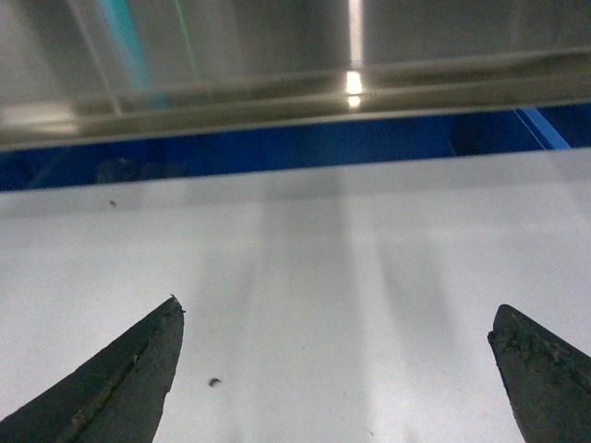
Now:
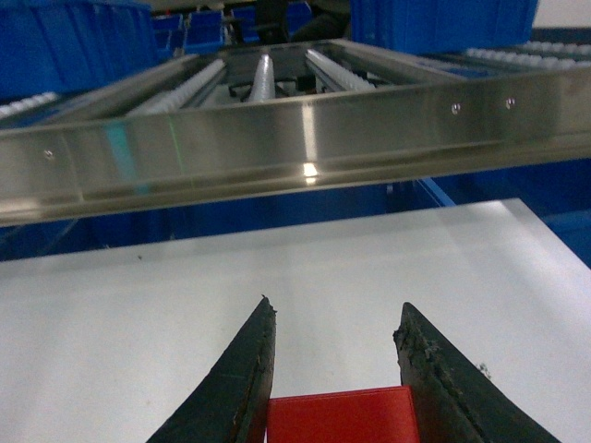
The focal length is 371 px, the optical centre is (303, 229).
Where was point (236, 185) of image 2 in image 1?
[236, 105]
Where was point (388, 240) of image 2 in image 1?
[471, 201]
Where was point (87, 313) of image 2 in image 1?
[34, 284]
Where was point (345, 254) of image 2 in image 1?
[403, 220]
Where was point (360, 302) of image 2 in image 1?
[423, 307]
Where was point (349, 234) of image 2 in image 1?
[410, 187]
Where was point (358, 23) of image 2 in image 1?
out of view
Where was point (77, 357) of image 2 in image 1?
[10, 354]
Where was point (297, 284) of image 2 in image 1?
[327, 266]
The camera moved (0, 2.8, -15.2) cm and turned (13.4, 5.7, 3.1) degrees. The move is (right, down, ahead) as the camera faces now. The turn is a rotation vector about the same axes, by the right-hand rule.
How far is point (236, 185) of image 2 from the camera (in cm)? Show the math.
Match in image 1: (236, 105)
Lens distortion: small
Without the rotation = (236, 105) rotated by (-13.4, -5.7, -3.1) degrees = (197, 199)
Disparity in x = 197 - 236 = -39 px
Pixels from centre = 197 - 303 = -106 px
Depth = (focal length × move right - pixels from centre × move ahead) / disparity = (371 × 0 - (-106) × (-15.2)) / (-39) = (0 - 1611.2) / (-39) = -1611.2 / (-39) = 41.3 cm
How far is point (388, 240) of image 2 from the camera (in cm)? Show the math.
Match in image 1: (471, 201)
Lens distortion: small
Without the rotation = (471, 201) rotated by (-13.4, -5.7, -3.1) degrees = (430, 280)
Disparity in x = 430 - 388 = 42 px
Pixels from centre = 430 - 303 = 127 px
Depth = (focal length × move right - pixels from centre × move ahead) / disparity = (371 × 0 - 127 × (-15.2)) / 42 = (0 - (-1930.4)) / 42 = 1930.4 / 42 = 46.0 cm
